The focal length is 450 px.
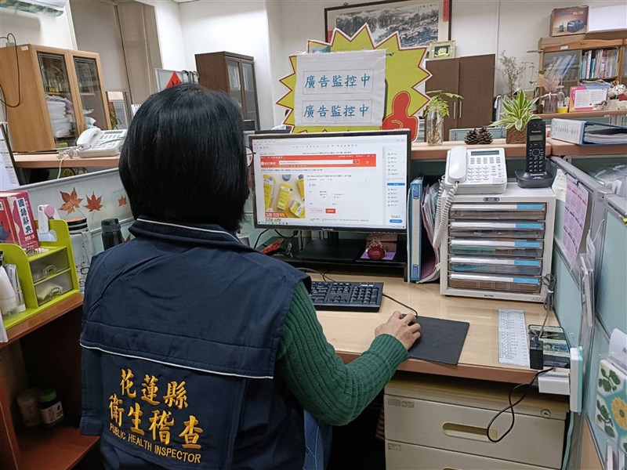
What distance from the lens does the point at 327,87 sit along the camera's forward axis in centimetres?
161

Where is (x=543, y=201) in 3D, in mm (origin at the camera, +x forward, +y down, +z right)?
(1216, -90, 624)

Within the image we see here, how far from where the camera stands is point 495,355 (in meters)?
1.04

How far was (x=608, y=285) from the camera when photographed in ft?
2.40

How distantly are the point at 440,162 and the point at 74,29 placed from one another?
4.28 meters

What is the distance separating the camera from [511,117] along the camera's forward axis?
4.70 ft

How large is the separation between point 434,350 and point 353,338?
21 cm

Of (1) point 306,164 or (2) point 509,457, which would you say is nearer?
(2) point 509,457

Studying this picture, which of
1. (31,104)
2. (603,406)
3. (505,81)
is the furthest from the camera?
(505,81)

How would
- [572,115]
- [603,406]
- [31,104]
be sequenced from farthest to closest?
1. [572,115]
2. [31,104]
3. [603,406]

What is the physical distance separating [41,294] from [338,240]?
1.00m

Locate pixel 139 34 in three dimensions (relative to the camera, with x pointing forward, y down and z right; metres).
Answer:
(5.16, -2.32, -2.00)

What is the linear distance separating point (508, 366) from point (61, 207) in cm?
142

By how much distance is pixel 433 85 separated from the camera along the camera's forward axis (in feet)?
15.7

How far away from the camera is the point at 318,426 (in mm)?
994

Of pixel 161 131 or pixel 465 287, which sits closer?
pixel 161 131

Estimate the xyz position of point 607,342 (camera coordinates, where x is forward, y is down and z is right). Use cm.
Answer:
(72, 17, 47)

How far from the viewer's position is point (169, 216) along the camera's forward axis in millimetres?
801

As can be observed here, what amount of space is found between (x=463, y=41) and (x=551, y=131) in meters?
4.10

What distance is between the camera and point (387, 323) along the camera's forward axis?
1136mm

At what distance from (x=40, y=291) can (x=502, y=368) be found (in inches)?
49.0

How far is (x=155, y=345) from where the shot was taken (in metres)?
0.74

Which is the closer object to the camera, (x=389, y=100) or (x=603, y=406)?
(x=603, y=406)
